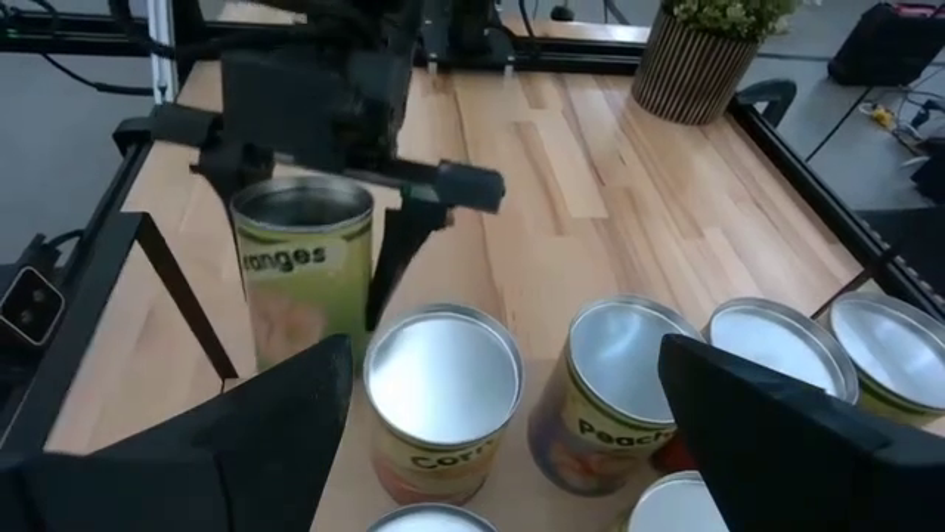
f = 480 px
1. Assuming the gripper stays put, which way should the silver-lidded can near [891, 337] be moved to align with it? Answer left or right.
Left.
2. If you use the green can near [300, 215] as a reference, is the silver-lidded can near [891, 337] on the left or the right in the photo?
Right.
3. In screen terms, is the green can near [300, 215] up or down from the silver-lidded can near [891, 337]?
Up.
